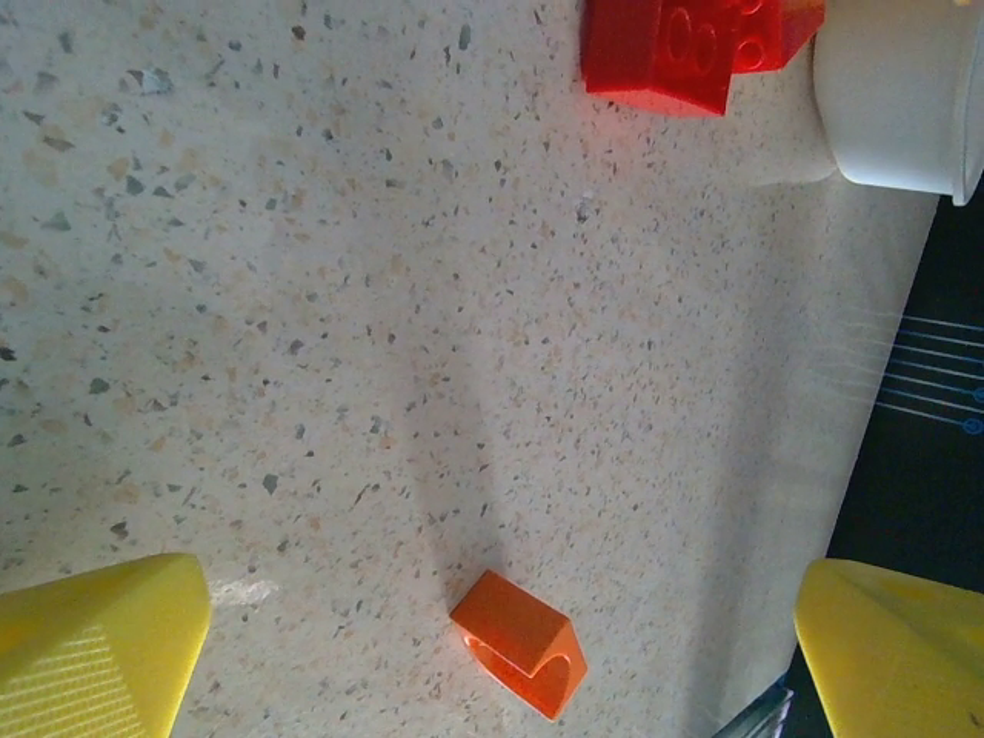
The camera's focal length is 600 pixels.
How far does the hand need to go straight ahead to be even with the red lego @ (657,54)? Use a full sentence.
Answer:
The red lego @ (657,54) lies ahead of the gripper tips, along the gripper axis, by 101 millimeters.
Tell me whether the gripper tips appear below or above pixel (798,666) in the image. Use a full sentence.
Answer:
The gripper tips appear above pixel (798,666) in the image.
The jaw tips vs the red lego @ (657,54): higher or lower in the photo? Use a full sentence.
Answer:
The jaw tips are lower in the photo.
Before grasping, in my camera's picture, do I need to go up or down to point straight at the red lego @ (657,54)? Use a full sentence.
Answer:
To aim directly at the red lego @ (657,54), the end effector must shift, in its own camera frame, up.
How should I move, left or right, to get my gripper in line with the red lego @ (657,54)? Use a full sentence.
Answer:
To reach the red lego @ (657,54), the hand has to go right.
